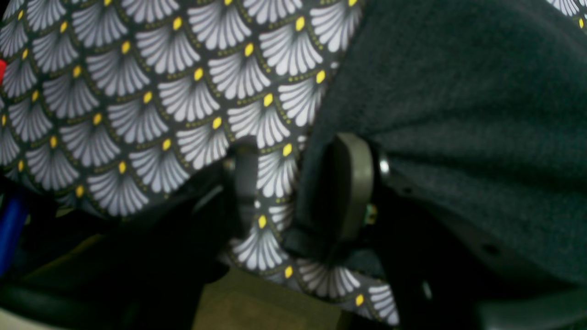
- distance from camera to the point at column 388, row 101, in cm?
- 11.2 cm.
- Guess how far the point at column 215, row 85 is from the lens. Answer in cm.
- 12.5 cm.
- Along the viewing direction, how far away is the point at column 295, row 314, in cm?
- 89.3 cm.
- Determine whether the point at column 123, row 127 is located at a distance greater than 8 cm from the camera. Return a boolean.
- True
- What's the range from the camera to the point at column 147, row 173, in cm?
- 12.8 cm.
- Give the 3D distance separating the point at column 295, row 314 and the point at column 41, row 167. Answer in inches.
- 36.8 in.
